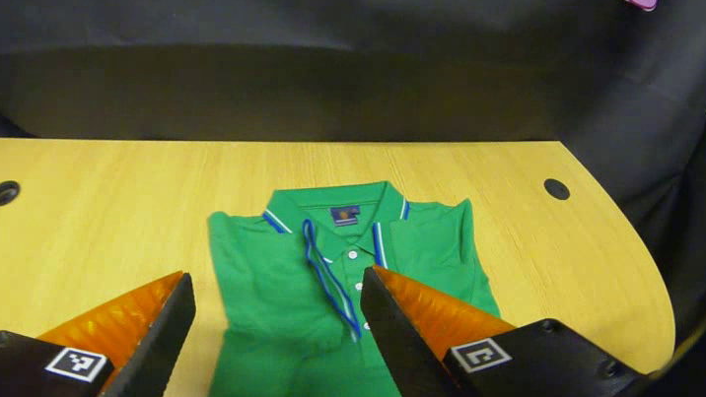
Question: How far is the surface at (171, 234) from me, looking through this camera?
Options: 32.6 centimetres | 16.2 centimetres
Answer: 32.6 centimetres

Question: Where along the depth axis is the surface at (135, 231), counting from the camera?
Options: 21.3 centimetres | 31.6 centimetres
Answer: 31.6 centimetres

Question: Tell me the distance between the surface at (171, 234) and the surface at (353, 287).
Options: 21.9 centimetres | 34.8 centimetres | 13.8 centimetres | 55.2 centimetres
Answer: 21.9 centimetres

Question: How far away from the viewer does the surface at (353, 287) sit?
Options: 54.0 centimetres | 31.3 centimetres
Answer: 31.3 centimetres

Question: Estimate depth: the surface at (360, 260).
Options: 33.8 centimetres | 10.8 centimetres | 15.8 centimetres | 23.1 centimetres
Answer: 33.8 centimetres

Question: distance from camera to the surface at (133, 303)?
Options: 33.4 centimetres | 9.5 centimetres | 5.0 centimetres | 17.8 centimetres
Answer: 9.5 centimetres

